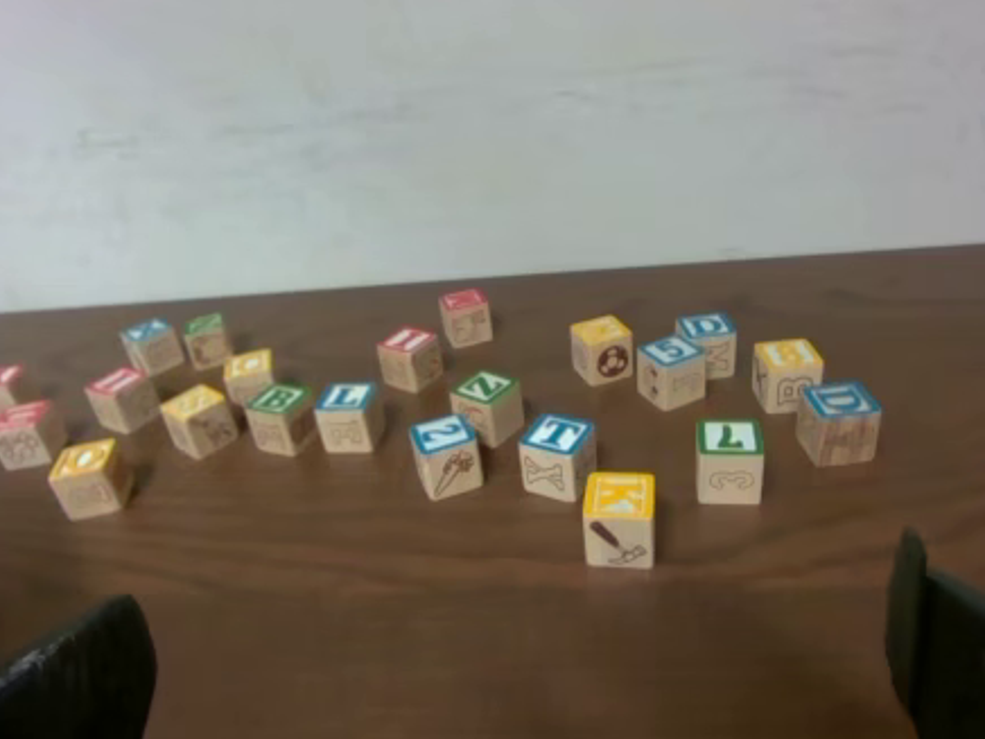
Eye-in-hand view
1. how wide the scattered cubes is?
About 36 millimeters, judging by the image.
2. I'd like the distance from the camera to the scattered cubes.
It's 356 millimeters away.
